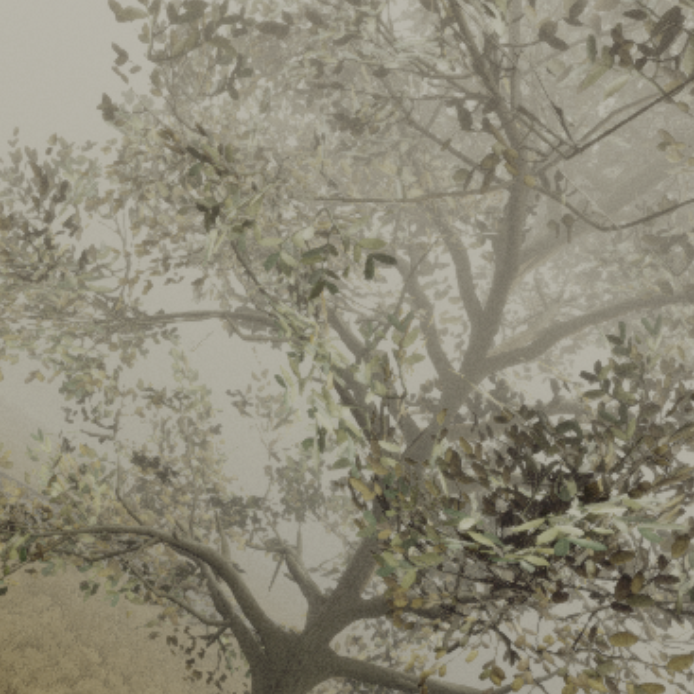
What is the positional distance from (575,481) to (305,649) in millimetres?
5030

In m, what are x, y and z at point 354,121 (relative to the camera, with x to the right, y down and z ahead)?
(0.04, -2.33, 6.43)

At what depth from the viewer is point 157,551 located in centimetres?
899

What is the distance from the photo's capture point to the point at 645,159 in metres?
10.7

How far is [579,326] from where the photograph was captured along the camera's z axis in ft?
28.6

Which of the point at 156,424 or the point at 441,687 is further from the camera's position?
the point at 156,424

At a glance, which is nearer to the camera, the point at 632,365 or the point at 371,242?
the point at 371,242

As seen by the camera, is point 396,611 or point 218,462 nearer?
point 396,611

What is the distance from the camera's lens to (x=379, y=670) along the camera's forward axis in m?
7.61

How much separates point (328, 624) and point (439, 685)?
157 centimetres

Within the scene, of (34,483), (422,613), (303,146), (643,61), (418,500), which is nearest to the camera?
(643,61)

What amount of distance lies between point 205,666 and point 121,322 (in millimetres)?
12991

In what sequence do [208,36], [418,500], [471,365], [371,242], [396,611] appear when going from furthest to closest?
[471,365] > [396,611] > [208,36] > [418,500] > [371,242]

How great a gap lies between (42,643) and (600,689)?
1169 centimetres

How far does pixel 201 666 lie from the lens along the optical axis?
16764 mm

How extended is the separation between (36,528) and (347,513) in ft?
23.5

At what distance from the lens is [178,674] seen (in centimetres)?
1495

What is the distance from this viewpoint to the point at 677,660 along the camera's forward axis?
376cm

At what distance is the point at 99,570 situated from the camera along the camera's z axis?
28.3 feet

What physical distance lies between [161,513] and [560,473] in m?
10.0

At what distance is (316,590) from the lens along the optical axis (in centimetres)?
885

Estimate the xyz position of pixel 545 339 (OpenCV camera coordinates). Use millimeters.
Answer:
(2660, -83, 8709)
